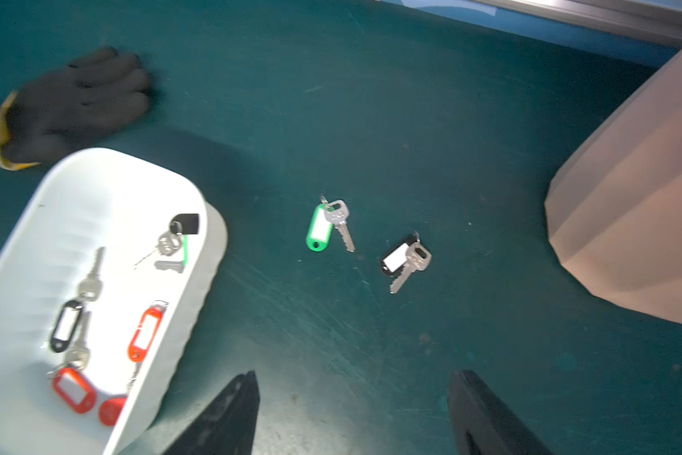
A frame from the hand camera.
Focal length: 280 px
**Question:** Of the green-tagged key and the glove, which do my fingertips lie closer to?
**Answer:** The green-tagged key.

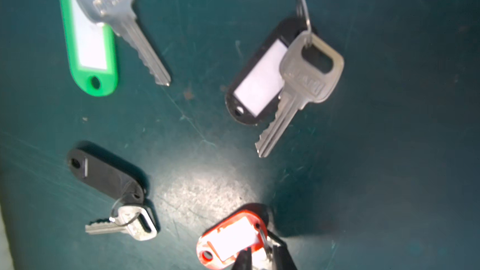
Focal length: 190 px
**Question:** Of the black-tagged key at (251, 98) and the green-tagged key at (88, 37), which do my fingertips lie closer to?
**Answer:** The black-tagged key.

